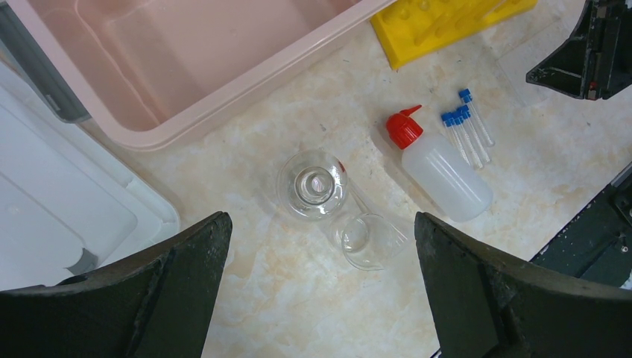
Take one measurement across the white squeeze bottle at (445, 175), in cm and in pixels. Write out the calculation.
Physical span ≈ 15.0 cm
Edge pixels: (393, 115), (478, 214)
Apparent span = √((478 − 393)² + (214 − 115)²) = 130 px
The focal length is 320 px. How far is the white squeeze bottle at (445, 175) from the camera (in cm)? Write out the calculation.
Distance from the camera = focal length × physical span / apparent span = 320 × 15.0 / 130 = 36.9 cm
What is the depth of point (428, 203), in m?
0.41
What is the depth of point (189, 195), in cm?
36.6
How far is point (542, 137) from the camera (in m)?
0.44
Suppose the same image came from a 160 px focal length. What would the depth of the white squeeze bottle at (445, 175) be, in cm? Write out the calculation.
Distance from the camera = focal length × physical span / apparent span = 160 × 15.0 / 130 = 18.5 cm
